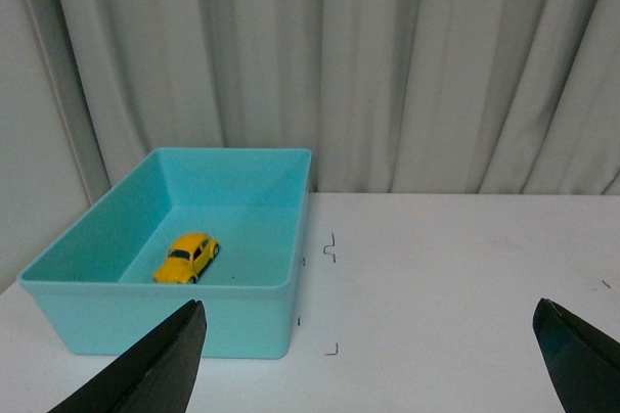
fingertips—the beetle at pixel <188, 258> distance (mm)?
406 millimeters.
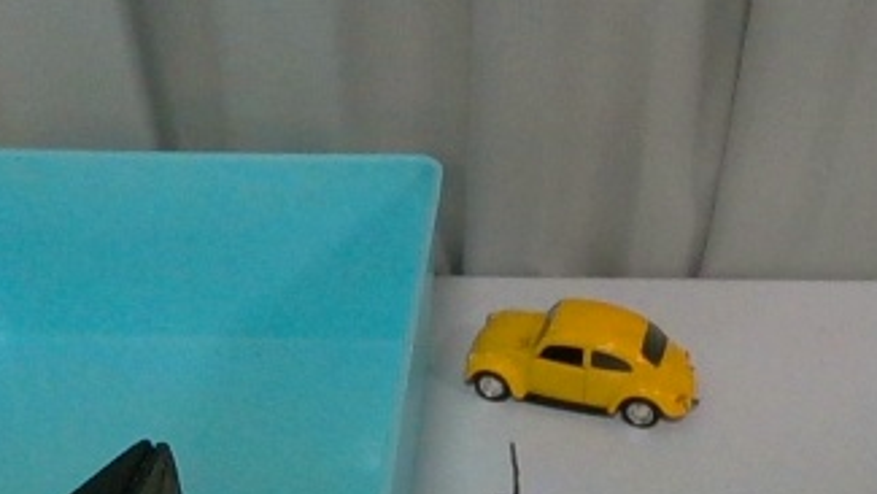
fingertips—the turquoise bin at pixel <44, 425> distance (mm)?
442 millimeters.
